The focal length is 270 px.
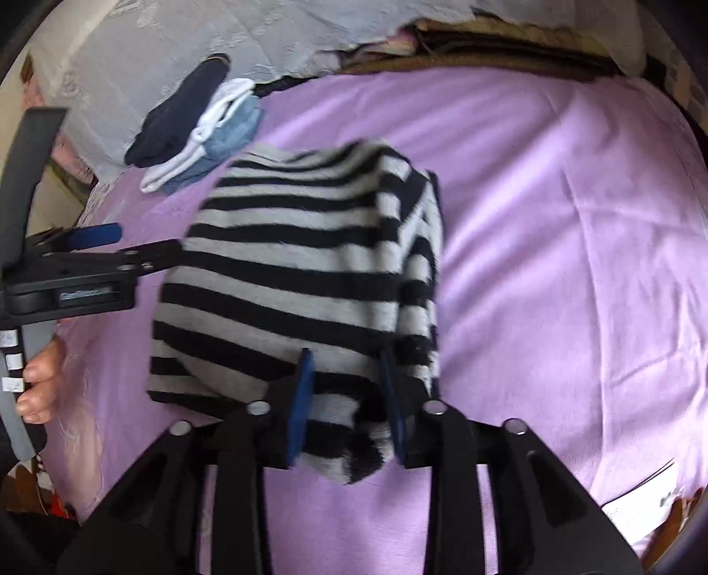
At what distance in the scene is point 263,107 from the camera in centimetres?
43.5

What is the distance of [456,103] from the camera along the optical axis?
253mm

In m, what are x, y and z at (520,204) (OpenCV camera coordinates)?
(0.135, -0.068, 0.177)

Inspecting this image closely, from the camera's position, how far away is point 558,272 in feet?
0.47

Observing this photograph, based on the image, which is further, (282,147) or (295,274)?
(282,147)

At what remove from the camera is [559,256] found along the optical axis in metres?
0.15

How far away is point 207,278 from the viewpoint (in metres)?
0.16

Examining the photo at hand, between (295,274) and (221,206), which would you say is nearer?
(295,274)

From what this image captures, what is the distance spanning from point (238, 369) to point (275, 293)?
0.05m

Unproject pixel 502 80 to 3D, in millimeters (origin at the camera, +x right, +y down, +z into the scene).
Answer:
(222, -304, 258)

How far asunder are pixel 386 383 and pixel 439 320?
0.07 metres

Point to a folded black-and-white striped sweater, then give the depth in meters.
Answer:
[301,266], 0.154 meters

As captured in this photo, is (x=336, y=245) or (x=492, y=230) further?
(x=492, y=230)

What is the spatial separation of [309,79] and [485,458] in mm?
686

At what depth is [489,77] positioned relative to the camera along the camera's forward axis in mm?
268

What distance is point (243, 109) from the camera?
14.70 inches

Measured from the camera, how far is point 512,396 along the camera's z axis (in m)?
0.12

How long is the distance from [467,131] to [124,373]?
43.8 cm
